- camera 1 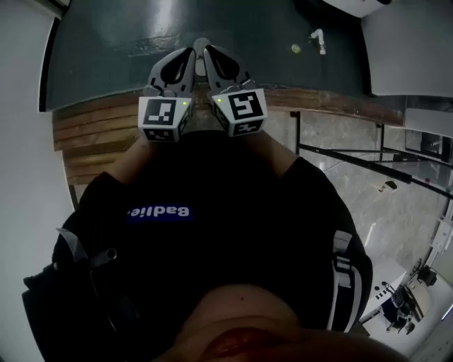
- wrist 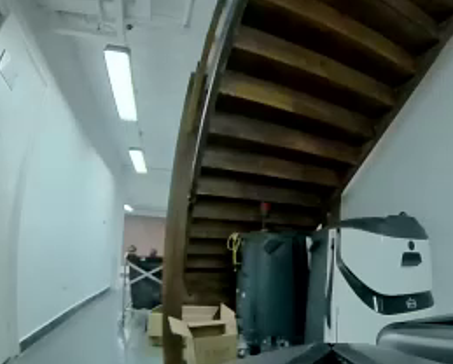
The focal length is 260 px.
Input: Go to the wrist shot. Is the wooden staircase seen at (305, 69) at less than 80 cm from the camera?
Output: Nope
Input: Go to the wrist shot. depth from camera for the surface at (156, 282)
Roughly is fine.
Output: That's 281 cm.
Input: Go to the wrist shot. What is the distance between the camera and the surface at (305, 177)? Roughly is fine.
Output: Close to 201 cm.
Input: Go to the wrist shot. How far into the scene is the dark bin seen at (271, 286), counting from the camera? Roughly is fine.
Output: 181 cm from the camera.
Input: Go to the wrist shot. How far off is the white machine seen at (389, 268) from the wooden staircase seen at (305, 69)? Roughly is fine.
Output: Just about 119 cm.
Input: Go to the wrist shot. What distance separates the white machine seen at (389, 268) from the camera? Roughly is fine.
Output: Estimated at 104 cm.
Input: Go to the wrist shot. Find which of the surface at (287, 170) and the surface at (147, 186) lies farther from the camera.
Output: The surface at (147, 186) sits farther back.
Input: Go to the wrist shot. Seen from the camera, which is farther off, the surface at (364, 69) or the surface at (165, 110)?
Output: The farther one is the surface at (165, 110).
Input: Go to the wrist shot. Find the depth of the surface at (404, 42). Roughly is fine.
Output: Looks like 136 cm.
